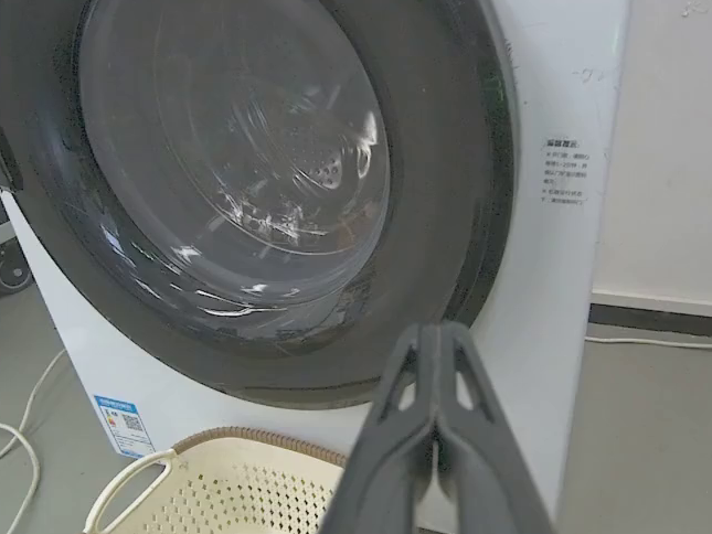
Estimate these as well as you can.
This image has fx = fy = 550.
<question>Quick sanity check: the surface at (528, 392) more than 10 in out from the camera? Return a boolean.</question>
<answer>true</answer>
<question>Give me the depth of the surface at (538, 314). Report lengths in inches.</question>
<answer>approx. 16.9 in</answer>
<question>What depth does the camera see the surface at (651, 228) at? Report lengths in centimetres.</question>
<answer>approx. 87.3 cm</answer>
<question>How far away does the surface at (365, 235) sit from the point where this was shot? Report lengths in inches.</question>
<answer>approx. 19.0 in</answer>
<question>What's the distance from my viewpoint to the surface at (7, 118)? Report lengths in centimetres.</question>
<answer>approx. 52.6 cm</answer>
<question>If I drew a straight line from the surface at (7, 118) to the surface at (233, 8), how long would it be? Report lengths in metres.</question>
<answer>approx. 0.245 m</answer>
